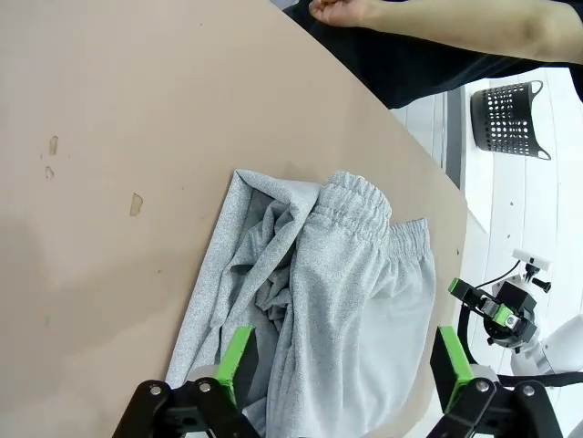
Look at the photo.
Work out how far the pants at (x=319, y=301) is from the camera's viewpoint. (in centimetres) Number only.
21.3
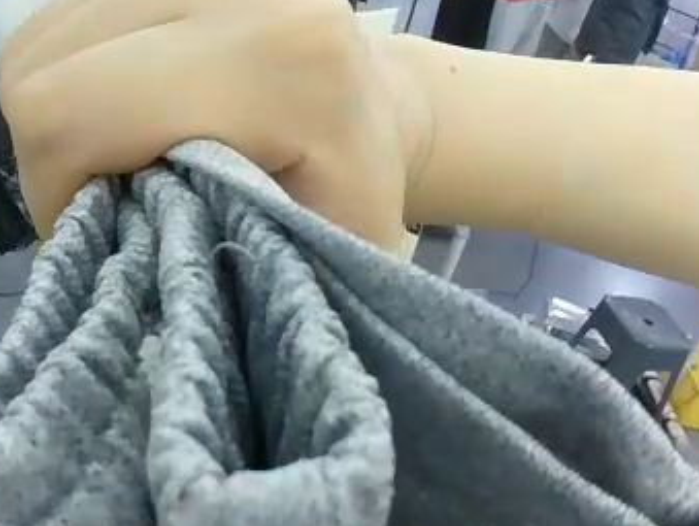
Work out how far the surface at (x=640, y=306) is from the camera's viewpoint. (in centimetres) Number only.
214.8
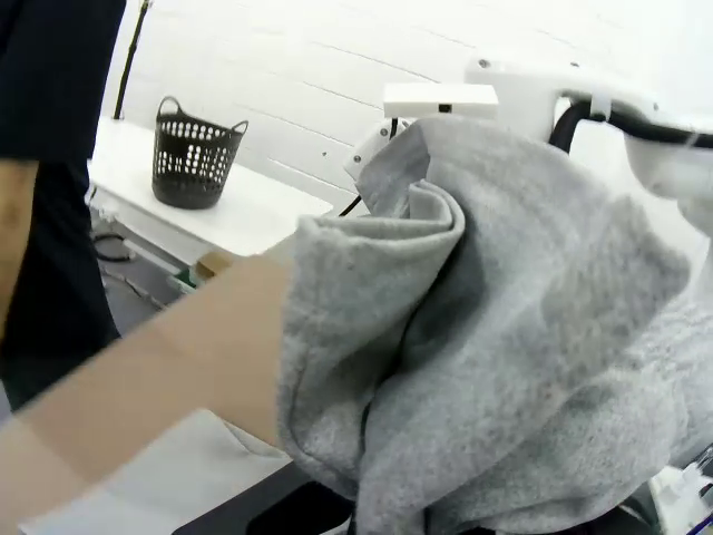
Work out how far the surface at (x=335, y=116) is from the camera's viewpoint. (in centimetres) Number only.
161.2
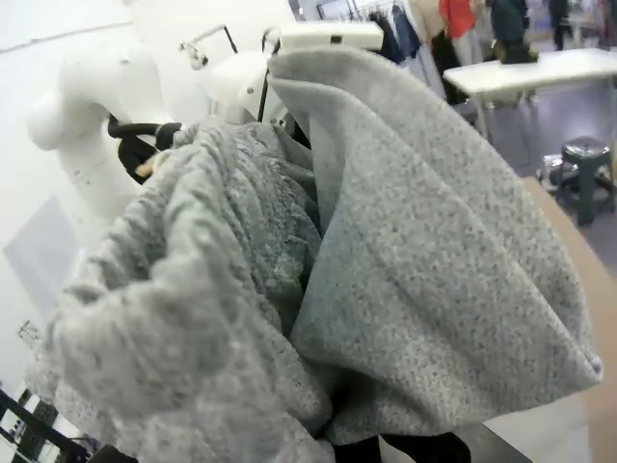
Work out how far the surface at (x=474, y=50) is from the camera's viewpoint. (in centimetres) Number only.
303.5
